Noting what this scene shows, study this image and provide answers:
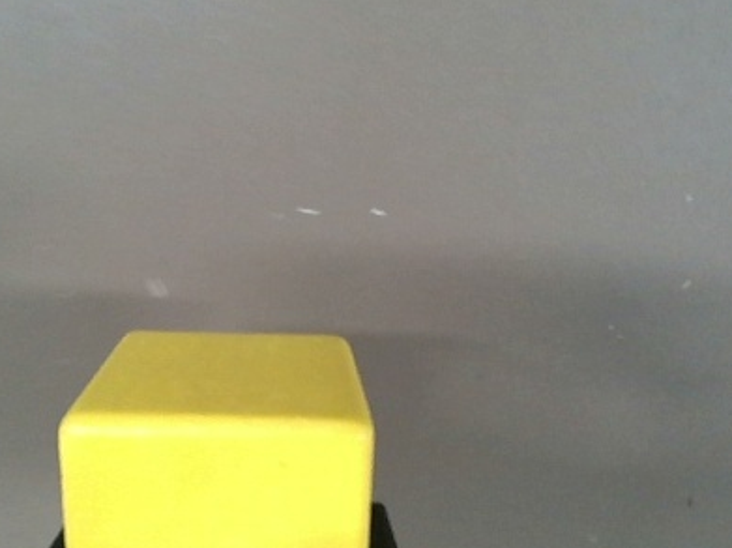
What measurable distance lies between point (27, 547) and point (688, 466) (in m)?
0.23

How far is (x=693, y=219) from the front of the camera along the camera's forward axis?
231mm

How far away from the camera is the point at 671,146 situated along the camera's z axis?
22.6 cm

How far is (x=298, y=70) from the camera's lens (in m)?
0.21

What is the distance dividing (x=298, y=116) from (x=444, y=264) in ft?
0.21

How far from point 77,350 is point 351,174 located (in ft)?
0.34

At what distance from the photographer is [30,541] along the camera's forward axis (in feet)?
0.79

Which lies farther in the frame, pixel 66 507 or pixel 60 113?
pixel 60 113

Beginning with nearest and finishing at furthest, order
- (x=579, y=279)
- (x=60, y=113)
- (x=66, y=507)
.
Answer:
(x=66, y=507) < (x=60, y=113) < (x=579, y=279)

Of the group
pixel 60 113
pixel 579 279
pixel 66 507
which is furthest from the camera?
pixel 579 279

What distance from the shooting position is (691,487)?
0.825 feet

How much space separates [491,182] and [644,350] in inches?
2.91

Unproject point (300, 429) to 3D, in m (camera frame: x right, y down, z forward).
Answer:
(-0.011, 0.025, 0.115)

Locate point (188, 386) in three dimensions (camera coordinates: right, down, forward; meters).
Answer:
(-0.032, 0.020, 0.128)

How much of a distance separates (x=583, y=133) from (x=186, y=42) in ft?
0.39

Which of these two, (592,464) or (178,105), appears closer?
(178,105)

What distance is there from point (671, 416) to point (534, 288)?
63mm

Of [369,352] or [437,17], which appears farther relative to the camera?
[369,352]

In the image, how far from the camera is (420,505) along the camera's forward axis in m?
0.25

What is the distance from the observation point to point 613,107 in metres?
0.22

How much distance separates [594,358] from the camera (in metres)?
0.24

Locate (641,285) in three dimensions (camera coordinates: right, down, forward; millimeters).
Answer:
(84, 4, 235)

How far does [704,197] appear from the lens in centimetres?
23.0
